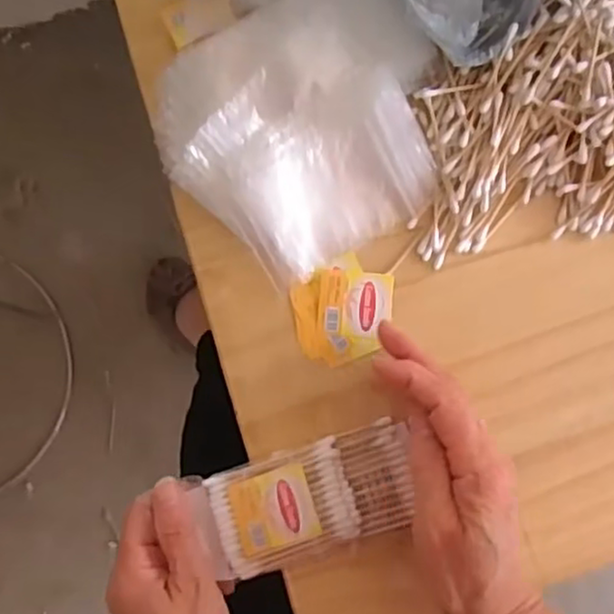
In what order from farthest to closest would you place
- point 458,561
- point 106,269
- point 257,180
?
point 106,269 → point 257,180 → point 458,561

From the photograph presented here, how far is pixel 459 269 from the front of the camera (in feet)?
1.327

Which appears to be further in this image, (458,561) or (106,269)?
(106,269)

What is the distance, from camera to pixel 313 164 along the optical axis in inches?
15.28

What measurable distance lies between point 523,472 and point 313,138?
0.227 m

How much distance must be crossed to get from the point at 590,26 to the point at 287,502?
1.052 feet

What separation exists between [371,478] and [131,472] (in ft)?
1.827

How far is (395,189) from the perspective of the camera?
398 millimetres

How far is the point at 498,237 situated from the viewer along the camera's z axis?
407 mm

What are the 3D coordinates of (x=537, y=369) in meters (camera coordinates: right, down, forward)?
(0.137, 0.037, 0.397)

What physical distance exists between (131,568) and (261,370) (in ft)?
0.408

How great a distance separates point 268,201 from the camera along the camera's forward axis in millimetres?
384

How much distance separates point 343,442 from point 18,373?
24.70 inches

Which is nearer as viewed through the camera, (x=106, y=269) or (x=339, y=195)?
(x=339, y=195)

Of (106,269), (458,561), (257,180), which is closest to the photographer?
(458,561)

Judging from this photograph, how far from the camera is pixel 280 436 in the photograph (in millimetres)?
395

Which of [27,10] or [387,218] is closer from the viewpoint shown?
[387,218]

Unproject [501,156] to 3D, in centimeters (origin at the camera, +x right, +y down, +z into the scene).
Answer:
(11.4, -8.8, 39.3)

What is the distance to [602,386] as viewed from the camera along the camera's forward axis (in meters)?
0.394

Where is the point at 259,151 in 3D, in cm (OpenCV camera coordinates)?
(-2.6, -8.7, 38.5)

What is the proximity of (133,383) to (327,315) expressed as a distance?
21.23 inches

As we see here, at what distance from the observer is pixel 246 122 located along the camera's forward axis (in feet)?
1.260

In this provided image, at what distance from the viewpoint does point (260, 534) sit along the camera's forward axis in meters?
0.370
